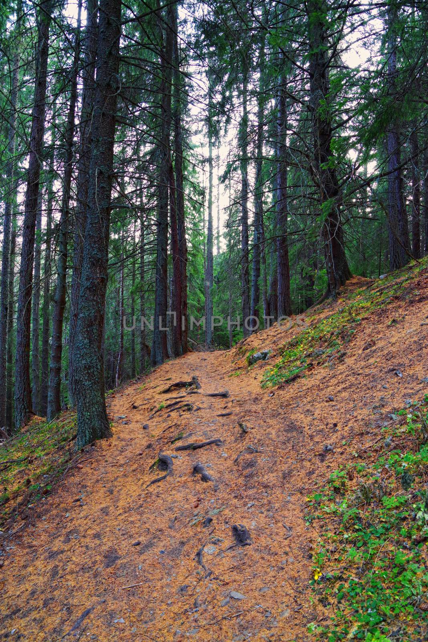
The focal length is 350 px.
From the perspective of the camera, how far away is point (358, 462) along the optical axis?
10.9 feet

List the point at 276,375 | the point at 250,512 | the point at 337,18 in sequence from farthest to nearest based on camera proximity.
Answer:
the point at 276,375, the point at 337,18, the point at 250,512

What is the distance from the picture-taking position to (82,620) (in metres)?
2.69

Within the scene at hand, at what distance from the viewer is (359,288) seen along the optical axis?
28.9ft

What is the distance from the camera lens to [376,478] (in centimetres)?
295

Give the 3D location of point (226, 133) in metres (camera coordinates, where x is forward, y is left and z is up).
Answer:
(8.05, -0.28, 4.37)

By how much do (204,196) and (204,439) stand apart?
5.87 m

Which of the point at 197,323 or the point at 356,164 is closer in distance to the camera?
the point at 356,164

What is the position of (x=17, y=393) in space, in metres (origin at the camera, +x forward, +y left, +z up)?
(10.35, 5.90, -2.18)

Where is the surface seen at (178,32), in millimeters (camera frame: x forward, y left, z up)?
(7914, 803, 6603)

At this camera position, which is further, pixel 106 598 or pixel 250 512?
pixel 250 512

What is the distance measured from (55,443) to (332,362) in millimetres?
5522

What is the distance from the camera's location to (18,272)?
26.9 ft

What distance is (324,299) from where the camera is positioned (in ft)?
32.3

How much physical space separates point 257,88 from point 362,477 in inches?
338

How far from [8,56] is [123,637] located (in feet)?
19.8

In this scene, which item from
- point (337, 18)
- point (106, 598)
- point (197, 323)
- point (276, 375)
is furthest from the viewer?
point (197, 323)

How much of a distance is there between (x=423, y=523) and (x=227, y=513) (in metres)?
1.83

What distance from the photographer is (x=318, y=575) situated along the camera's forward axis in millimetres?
2436

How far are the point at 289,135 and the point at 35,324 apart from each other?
13.5m

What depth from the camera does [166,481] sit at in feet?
14.6

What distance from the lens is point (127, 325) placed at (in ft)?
72.2

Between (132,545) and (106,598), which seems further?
(132,545)
